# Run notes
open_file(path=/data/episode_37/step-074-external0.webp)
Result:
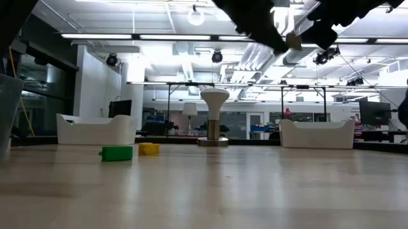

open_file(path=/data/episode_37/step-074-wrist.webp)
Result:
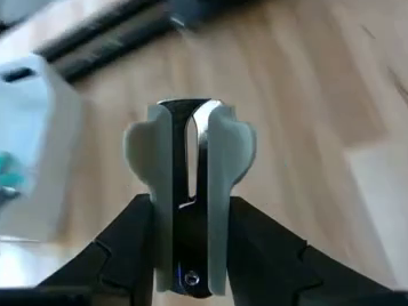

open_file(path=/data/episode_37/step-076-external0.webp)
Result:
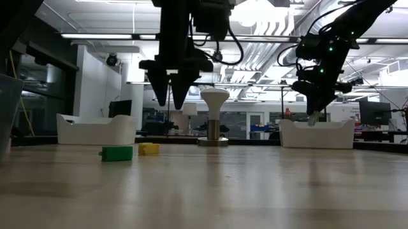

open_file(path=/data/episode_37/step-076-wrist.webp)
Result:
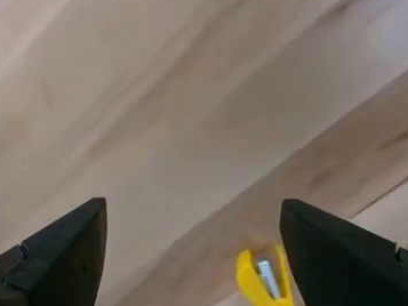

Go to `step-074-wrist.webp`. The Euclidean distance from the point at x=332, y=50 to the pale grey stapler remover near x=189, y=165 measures 27cm.
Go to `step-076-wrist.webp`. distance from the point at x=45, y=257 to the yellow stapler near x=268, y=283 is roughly 15cm
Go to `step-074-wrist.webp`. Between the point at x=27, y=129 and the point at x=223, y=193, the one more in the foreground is the point at x=223, y=193.
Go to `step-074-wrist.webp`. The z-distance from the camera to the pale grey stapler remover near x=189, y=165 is 10cm.
